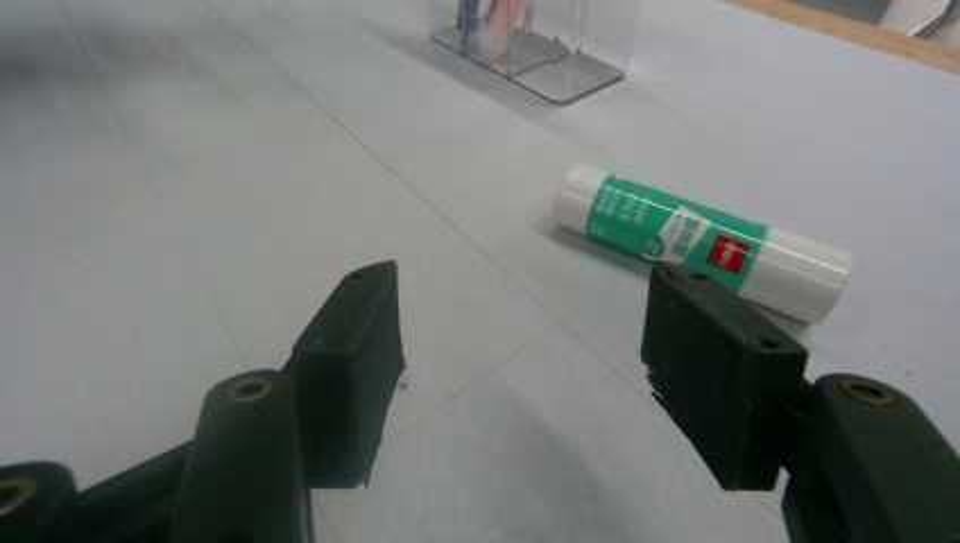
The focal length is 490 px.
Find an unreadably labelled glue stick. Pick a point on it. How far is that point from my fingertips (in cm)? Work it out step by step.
Where the fingertips would meet: pixel (518, 299), depth ≈ 11.2 cm
Unreadably labelled glue stick: pixel (784, 270), depth ≈ 15.5 cm
Ahead = object depth − fingertip depth = 15.5 − 11.2 = 4.3 cm
Right of the fingertips ≈ 8.8 cm
Down from the fingertips ≈ -0.7 cm
Distance = √(ahead² + right² + down²) = √(4.3² + 8.8² + (-0.7)²) = 9.8 cm
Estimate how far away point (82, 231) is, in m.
0.208
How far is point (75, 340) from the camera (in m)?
0.170
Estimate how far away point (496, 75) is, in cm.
29.5
